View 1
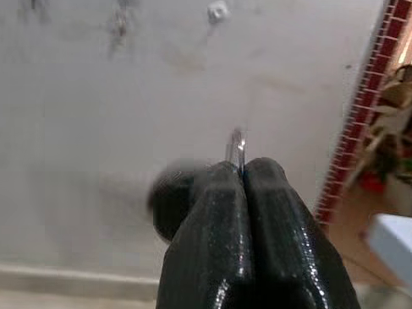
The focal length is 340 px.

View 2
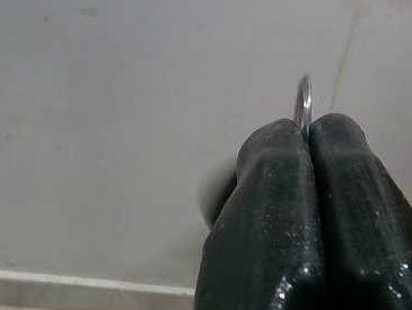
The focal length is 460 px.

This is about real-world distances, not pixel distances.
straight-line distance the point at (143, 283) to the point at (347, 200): 41.6 in.
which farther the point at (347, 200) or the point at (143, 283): The point at (143, 283).
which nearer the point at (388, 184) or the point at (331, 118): The point at (388, 184).
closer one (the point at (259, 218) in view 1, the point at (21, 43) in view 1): The point at (259, 218) in view 1.
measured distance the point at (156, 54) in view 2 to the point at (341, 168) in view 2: 31.4 in.
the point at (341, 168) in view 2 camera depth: 2.8 in.
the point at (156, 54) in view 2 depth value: 33.0 in.
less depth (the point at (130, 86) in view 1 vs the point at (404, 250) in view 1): The point at (404, 250) in view 1.
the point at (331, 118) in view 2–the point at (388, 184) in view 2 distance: 1.0 in.
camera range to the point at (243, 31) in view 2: 32.1 in.
